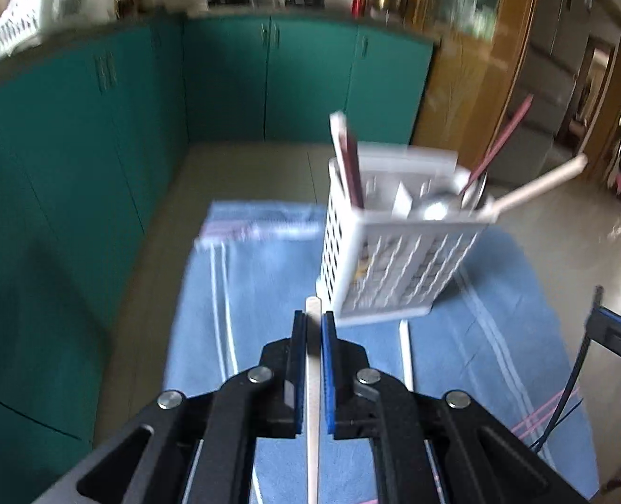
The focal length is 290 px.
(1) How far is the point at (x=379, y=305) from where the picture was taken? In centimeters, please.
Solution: 28.7 cm.
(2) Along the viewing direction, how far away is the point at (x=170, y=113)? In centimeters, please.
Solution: 107.0 cm.
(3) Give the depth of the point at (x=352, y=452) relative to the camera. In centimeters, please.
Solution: 21.1 cm.
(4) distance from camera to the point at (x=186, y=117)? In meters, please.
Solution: 1.293 m.
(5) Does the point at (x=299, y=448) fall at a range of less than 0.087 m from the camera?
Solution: Nope.
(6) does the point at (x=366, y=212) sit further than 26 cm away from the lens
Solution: Nope.
